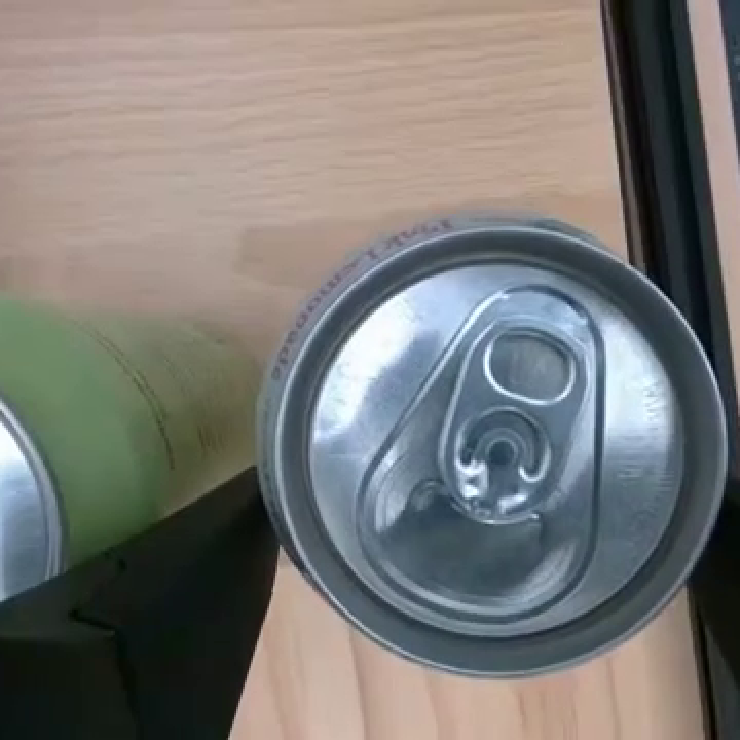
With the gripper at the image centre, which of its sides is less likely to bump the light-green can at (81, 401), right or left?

right

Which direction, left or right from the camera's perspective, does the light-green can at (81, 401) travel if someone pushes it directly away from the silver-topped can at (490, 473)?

left

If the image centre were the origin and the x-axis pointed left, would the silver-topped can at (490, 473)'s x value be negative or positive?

negative

